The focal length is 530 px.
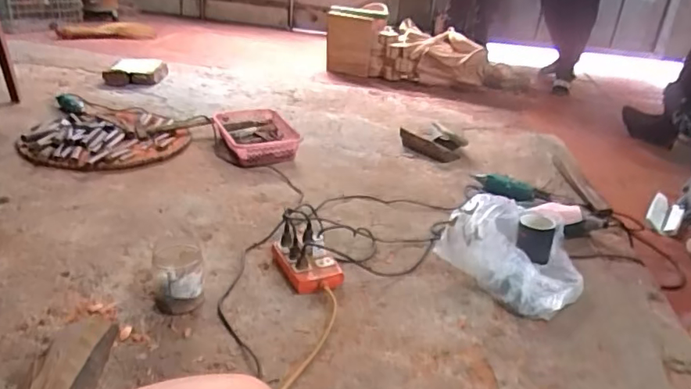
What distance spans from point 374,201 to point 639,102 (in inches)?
65.54

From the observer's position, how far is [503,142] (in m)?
1.874

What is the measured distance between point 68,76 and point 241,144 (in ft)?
3.232

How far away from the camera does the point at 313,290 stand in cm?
107.1

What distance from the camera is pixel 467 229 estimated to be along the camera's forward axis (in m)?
1.120

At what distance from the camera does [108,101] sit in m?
1.906

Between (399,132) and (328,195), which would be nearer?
(328,195)

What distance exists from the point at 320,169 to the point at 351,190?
10.23 inches

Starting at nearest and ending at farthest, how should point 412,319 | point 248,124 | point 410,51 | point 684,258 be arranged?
point 412,319
point 684,258
point 248,124
point 410,51

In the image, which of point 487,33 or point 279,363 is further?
point 487,33

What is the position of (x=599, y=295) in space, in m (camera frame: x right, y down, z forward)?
(0.528, 0.211, 1.101)

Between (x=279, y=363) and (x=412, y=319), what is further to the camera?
(x=412, y=319)

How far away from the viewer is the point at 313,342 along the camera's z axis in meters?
0.946

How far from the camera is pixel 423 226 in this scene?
4.488 ft

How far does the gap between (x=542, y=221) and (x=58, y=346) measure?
969mm

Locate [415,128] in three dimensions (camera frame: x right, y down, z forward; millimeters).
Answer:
(256, -241, 1932)

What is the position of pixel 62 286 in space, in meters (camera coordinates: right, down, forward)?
(-0.539, 0.175, 1.009)

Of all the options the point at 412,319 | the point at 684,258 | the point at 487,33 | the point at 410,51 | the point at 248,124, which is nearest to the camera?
the point at 412,319

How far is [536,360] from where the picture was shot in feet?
3.081

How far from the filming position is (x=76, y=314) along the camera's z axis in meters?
0.961

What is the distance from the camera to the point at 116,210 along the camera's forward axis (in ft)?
4.205

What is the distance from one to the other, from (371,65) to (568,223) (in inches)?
58.55

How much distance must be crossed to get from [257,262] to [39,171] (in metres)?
0.716
